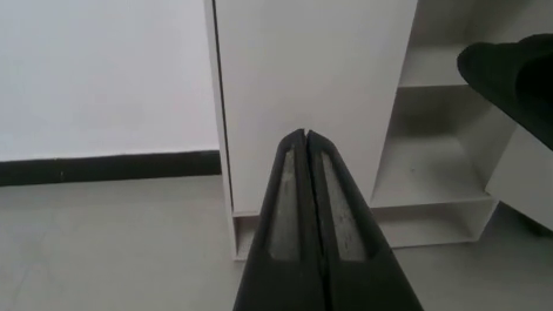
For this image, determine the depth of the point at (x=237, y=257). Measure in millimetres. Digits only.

828

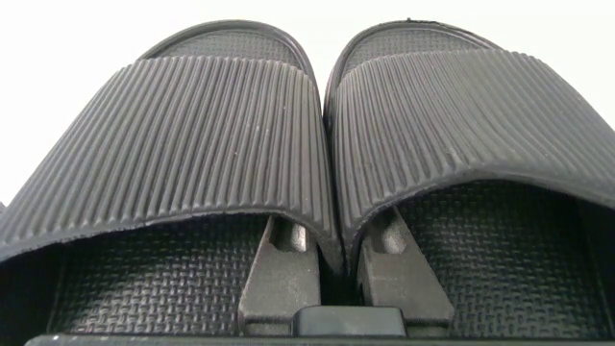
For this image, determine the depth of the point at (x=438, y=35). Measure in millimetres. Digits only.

148

